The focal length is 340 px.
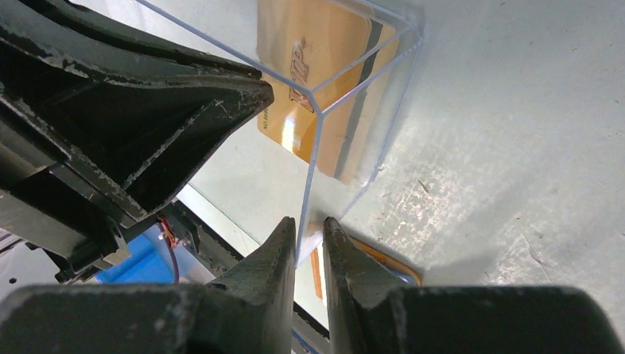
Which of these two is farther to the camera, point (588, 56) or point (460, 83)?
point (460, 83)

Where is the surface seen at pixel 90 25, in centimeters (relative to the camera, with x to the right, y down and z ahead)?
(-7.0, -4.8, 10.8)

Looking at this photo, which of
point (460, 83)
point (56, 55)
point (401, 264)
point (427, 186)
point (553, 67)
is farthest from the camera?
point (401, 264)

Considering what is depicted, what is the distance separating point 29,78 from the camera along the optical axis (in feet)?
0.287

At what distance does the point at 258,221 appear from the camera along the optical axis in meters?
0.303

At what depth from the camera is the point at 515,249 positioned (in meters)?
0.146

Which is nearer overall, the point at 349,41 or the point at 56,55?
the point at 56,55

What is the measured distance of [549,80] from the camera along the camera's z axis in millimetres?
104

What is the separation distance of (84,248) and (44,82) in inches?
2.22

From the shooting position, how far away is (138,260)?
0.663 meters

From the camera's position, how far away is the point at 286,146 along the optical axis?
0.208 meters

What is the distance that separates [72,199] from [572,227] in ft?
0.592

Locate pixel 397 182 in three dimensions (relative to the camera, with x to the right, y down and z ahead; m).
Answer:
(0.042, 0.003, 0.169)

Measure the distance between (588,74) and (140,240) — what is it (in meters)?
0.741

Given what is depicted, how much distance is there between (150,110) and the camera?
0.393 ft

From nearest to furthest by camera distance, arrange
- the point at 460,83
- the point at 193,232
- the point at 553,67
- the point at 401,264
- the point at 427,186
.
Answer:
the point at 553,67 < the point at 460,83 < the point at 427,186 < the point at 401,264 < the point at 193,232

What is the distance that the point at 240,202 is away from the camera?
0.305m

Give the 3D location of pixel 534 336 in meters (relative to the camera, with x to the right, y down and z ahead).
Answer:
(0.020, 0.015, 0.031)

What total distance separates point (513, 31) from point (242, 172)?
206 mm

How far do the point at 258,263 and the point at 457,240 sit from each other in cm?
11.3

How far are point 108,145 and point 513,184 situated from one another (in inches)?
5.86

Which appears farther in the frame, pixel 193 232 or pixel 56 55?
pixel 193 232

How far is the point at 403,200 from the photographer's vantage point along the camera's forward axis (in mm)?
174
